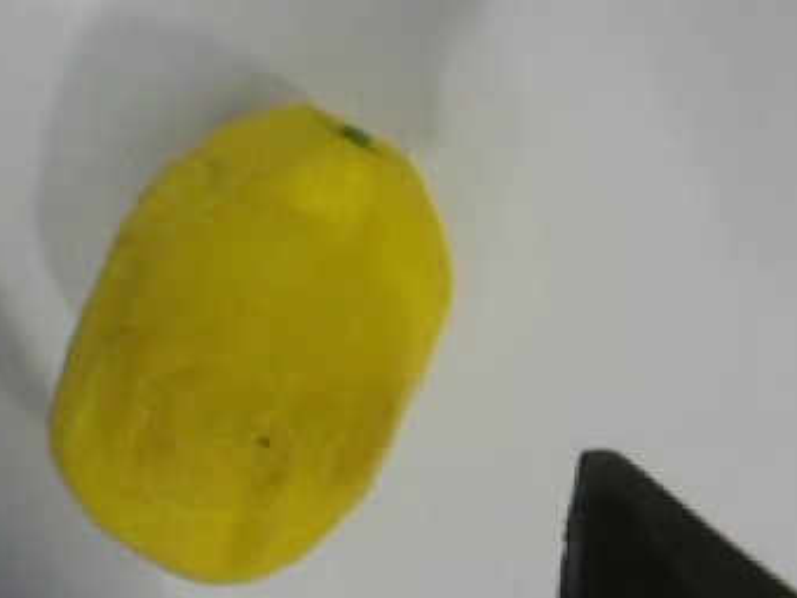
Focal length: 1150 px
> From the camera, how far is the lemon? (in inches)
5.6 inches
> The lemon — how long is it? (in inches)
2.5 inches
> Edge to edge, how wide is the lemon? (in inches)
1.7 inches
